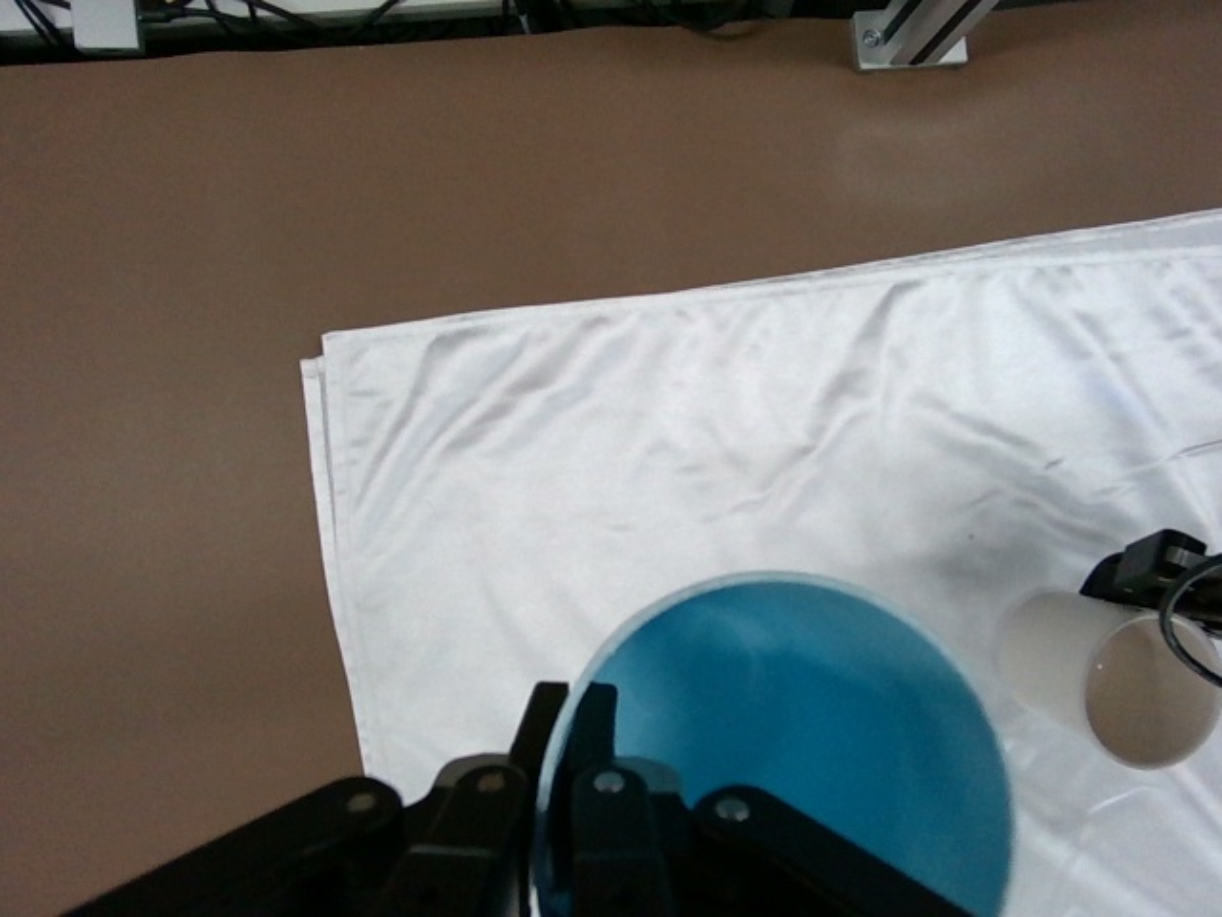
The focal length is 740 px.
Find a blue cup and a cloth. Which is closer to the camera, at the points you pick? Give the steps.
Blue cup: pixel (778, 682), depth ≈ 18.0 cm
Cloth: pixel (936, 430), depth ≈ 52.5 cm
Depths: 18.0 < 52.5
Answer: blue cup
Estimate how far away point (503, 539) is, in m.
0.499
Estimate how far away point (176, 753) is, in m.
0.482
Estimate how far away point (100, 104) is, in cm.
47.9
